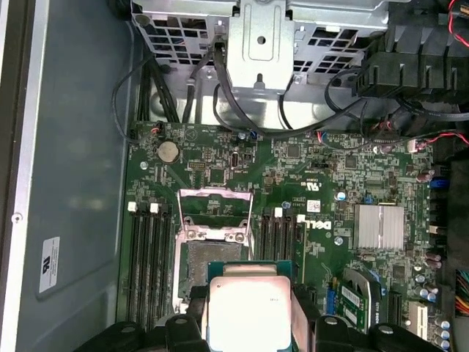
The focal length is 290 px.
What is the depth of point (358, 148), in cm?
29.0
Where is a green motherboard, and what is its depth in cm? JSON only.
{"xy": [306, 186], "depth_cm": 28.7}
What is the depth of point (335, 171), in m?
0.288
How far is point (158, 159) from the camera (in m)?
0.286
